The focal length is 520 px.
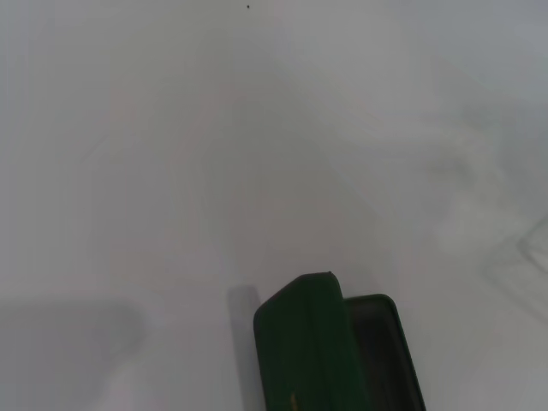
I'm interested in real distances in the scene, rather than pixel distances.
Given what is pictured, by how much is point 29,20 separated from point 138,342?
22.6 centimetres

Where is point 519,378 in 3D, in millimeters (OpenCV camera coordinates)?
(139, 95, 293)

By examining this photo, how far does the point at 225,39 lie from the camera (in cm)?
36.4

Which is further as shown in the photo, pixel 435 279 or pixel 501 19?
pixel 501 19

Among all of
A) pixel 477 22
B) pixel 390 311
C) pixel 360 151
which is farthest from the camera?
pixel 477 22

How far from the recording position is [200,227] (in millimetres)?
303

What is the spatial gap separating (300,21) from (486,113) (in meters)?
0.147

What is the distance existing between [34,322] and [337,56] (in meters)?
0.258

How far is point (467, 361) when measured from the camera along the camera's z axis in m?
0.292

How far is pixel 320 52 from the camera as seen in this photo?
0.372 m

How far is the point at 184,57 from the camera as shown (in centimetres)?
35.3

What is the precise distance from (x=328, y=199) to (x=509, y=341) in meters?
0.131

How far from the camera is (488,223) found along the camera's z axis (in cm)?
33.2

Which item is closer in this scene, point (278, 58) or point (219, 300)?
point (219, 300)

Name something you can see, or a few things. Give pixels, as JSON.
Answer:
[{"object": "case", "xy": [317, 352]}]

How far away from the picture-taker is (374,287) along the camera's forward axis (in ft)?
0.993

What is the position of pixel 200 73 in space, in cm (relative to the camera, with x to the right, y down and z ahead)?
(-4.5, -9.0, 35.0)

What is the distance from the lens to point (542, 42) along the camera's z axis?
16.07 inches
